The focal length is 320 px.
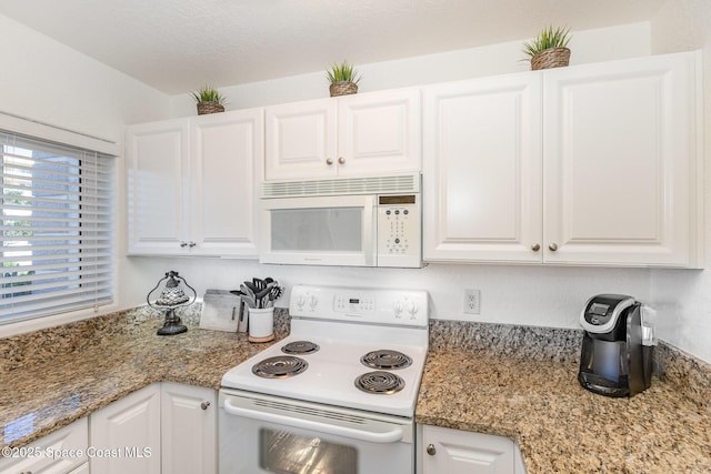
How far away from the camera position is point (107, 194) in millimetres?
1964

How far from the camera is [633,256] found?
1.23 meters

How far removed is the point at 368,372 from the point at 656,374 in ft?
3.90

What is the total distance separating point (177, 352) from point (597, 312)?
194 cm

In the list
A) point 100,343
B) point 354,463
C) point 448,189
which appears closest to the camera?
point 354,463

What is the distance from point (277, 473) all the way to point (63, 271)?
1.52 m

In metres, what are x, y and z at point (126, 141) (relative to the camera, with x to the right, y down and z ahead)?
(-1.42, -0.59, 2.01)

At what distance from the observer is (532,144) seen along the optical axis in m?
1.33

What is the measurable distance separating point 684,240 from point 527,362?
0.79 meters

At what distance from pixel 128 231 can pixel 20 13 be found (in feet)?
3.68

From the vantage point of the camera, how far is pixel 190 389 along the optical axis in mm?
1439

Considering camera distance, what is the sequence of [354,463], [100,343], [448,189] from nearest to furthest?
[354,463] → [448,189] → [100,343]

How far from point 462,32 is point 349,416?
1779 millimetres

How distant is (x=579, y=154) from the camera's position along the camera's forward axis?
1282mm

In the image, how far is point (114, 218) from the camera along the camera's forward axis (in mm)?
1984

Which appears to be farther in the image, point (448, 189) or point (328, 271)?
point (328, 271)

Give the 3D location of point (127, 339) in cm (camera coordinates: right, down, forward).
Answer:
(-136, 61, 193)

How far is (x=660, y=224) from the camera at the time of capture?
3.95 feet

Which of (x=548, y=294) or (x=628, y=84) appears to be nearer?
(x=628, y=84)

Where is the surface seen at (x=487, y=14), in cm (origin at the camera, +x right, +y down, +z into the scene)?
(58, -98, 144)

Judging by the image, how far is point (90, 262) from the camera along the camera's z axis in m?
1.86

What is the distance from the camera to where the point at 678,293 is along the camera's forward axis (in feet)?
4.23

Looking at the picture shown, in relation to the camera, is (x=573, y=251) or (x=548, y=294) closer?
(x=573, y=251)
